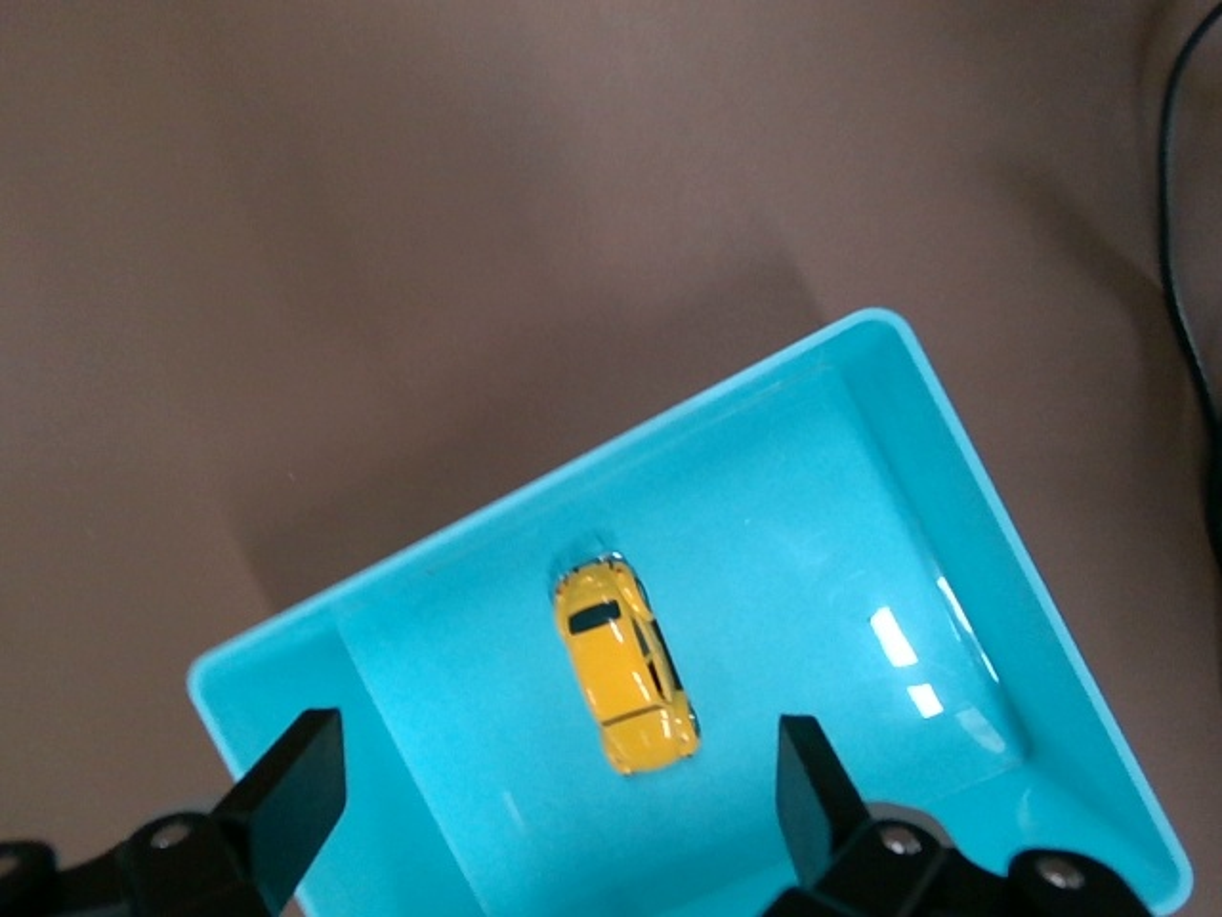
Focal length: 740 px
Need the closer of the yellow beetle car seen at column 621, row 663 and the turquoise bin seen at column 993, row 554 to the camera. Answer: the turquoise bin
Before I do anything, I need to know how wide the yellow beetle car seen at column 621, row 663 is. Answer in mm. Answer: about 46 mm
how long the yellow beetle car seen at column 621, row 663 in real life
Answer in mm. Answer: about 105 mm
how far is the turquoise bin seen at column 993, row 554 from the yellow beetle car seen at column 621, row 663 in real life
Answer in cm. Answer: about 16.8 cm
